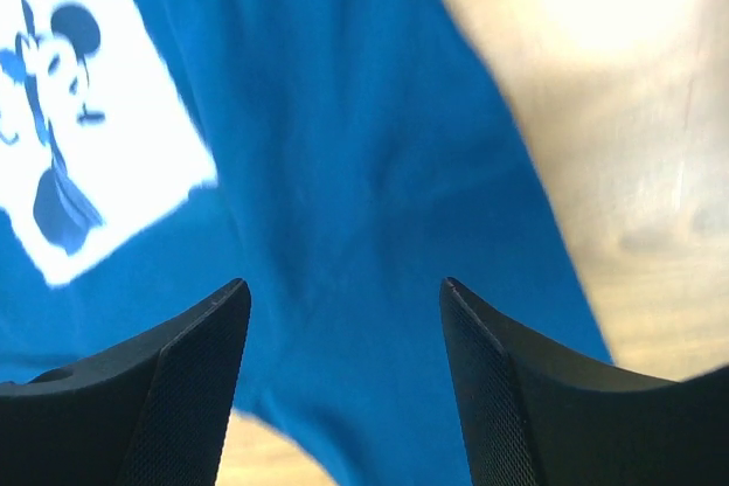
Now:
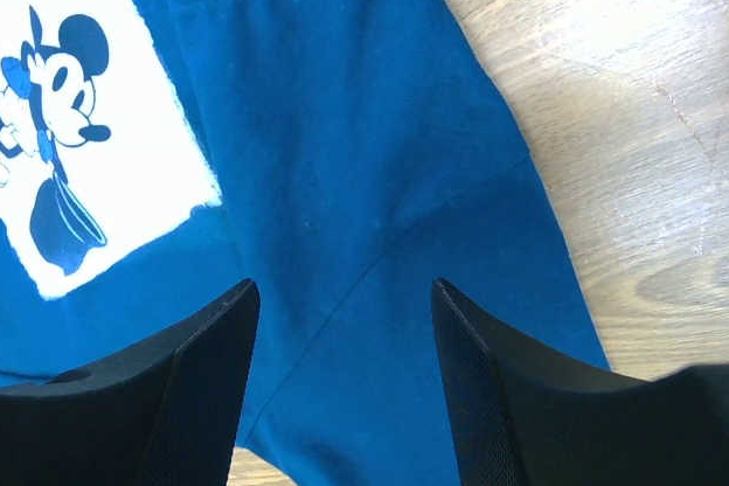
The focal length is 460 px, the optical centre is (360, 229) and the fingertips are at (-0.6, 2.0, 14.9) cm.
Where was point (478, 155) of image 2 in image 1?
[466, 127]
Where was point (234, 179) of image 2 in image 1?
[228, 156]
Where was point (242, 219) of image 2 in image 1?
[238, 194]
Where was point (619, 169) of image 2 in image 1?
[599, 129]
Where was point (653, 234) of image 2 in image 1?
[632, 190]
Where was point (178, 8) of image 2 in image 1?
out of view
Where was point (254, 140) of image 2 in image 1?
[246, 117]
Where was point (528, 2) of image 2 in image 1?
out of view
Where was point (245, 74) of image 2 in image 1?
[235, 50]
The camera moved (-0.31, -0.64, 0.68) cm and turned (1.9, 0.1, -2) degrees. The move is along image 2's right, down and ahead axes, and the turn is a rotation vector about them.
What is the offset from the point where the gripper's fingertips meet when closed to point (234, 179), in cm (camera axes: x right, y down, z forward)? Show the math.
Same point in image 1: (228, 156)
Lens distortion: small
Without the rotation = (228, 156) rotated by (-1.9, -0.1, 2) degrees = (230, 167)
Disparity in y = 167 - 179 = -12 px
Pixels from centre = 167 - 229 = -62 px
Depth = (focal length * move down - pixels from centre * move ahead) / disparity = (460 * (-0.64) - (-62) * 0.68) / (-12) = (-294.4 - (-42.16)) / (-12) = -252.24 / (-12) = 21.0 cm
Right of the camera = (x - centre x) * depth / focal length = (234 - 360) * 21.0 / 460 = -5.8 cm
Down from the camera = (y - centre y) * depth / focal length = (179 - 229) * 21.0 / 460 = -2.3 cm
Offset = (right, down, depth) - fingertips = (-5.8, -2.3, 21.0) - (-0.6, 2.0, 14.9) = (-5.2, -4.3, 6.1) cm
If I closed now, would that point be between the fingertips? no
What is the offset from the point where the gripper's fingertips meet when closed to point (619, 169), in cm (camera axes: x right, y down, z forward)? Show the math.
Same point in image 1: (599, 129)
Lens distortion: small
Without the rotation = (599, 129) rotated by (-1.9, -0.1, 2) degrees = (600, 153)
Disparity in x = 600 - 619 = -19 px
Pixels from centre = 600 - 360 = 240 px
Depth = (focal length * move right - pixels from centre * move ahead) / disparity = (460 * (-0.31) - 240 * 0.68) / (-19) = (-142.6 - 163.2) / (-19) = -305.8 / (-19) = 16.1 cm
Right of the camera = (x - centre x) * depth / focal length = (619 - 360) * 16.1 / 460 = 9.1 cm
Down from the camera = (y - centre y) * depth / focal length = (169 - 229) * 16.1 / 460 = -2.1 cm
Offset = (right, down, depth) - fingertips = (9.1, -2.1, 16.1) - (-0.6, 2.0, 14.9) = (9.7, -4.1, 1.2) cm
If I closed now, would that point be between the fingertips? no
